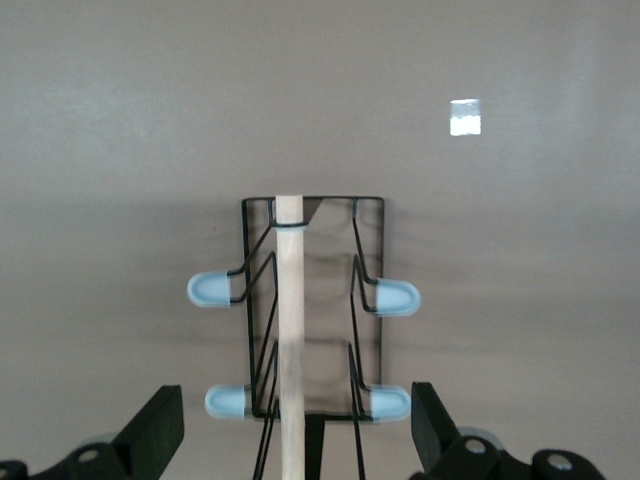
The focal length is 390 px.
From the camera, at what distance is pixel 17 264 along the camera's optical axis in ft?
1.275

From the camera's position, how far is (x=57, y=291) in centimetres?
39.2

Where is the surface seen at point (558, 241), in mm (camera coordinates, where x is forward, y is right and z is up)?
(356, 218, 3)

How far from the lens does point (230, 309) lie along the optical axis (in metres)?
0.385

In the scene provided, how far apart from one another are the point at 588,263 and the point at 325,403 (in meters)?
0.288

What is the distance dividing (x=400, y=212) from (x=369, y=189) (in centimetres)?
3.6

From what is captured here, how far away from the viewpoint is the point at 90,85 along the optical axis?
35.3 cm

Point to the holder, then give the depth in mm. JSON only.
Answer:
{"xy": [365, 214], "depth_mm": 361}

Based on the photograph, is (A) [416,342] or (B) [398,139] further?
(A) [416,342]

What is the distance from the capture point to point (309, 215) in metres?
0.359

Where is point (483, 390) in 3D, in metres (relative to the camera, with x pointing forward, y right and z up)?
(0.386, 0.161, -0.147)

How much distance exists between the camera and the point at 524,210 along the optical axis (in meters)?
0.352

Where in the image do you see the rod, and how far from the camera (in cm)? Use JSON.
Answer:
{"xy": [291, 331], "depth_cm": 20.3}

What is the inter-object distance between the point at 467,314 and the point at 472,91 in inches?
8.06

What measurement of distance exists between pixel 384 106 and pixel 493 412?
0.319 metres

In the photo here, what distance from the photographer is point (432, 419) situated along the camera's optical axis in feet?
0.396

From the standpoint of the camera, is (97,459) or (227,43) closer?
(97,459)

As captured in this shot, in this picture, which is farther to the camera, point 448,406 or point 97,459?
point 448,406

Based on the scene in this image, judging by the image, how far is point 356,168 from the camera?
354mm
